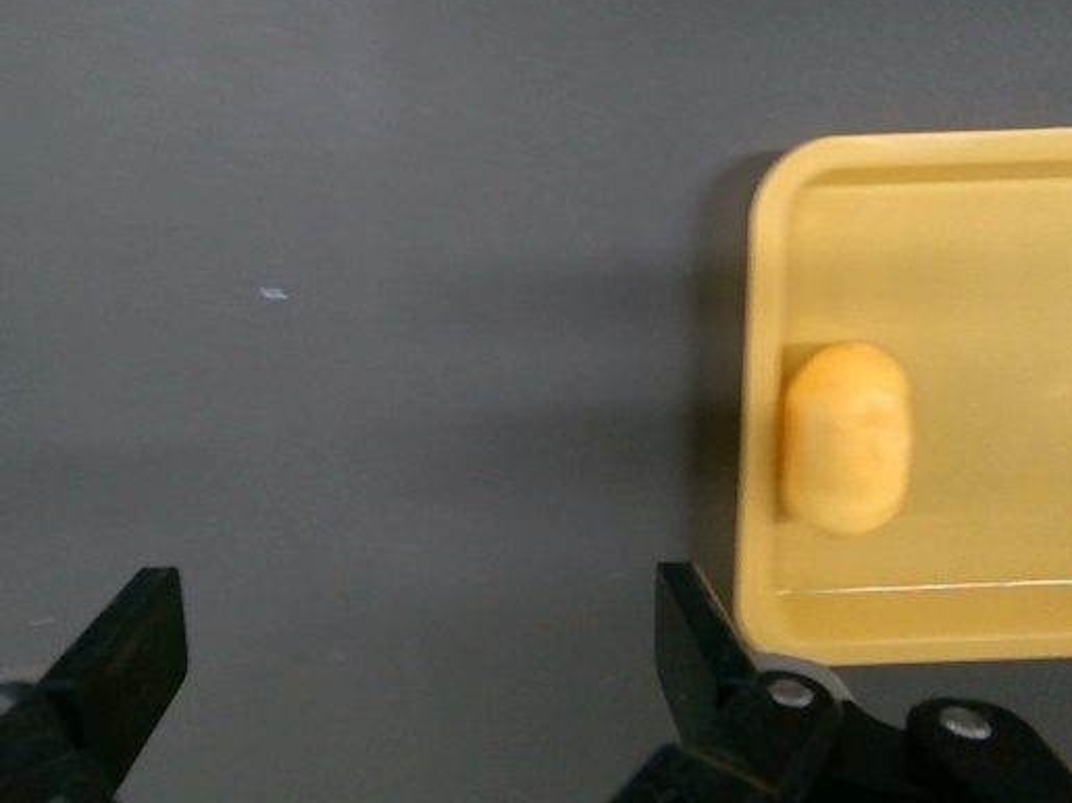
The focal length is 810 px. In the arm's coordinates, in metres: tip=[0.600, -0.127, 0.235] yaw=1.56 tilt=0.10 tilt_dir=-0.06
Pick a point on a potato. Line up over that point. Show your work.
Potato: at (848, 433)
Spot straight below the gripper: (454, 350)
Offset right in the image ≈ 0.172 m
Offset up in the image ≈ -0.028 m
Image right, in the arm's axes = (cos(yaw), sin(yaw)) = (cos(1.56), sin(1.56)) = (0.011, 1.000)
Image up, in the arm's axes = (-sin(yaw), cos(yaw)) = (-1.000, 0.011)
Move = offset right × image right + offset up × image up = 0.172 × (0.011, 1.000) + (-0.028) × (-1.000, 0.011) = (0.030, 0.172) m
New position = tip + move = (0.600, -0.127) + (0.030, 0.172) = (0.630, 0.045) m
Length of the move = √(0.030² + 0.172²) = 0.175 m
Already lined up (within 0.02 m)? 0.175 ≥ 0.02, so no
